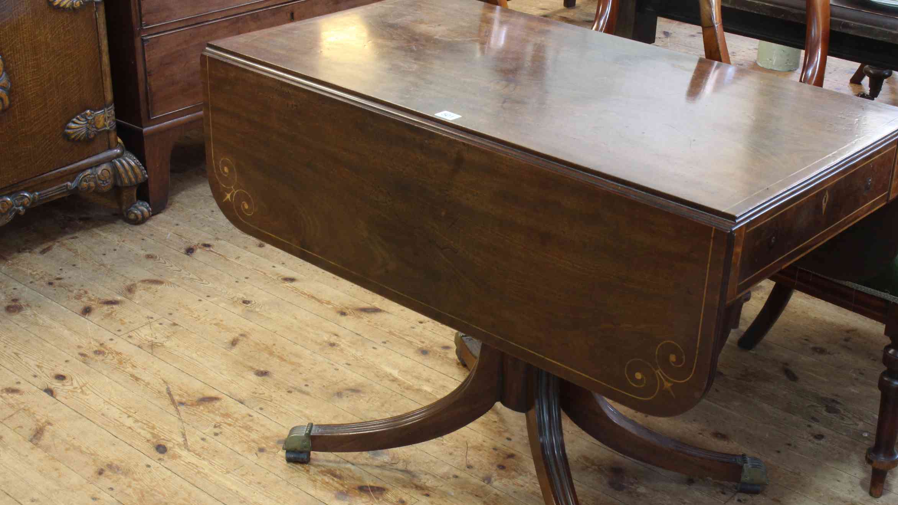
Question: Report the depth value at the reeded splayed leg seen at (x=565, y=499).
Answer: Somewhere near 277.6 centimeters.

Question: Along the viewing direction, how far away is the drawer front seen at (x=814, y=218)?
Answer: Looks like 236.3 centimeters.

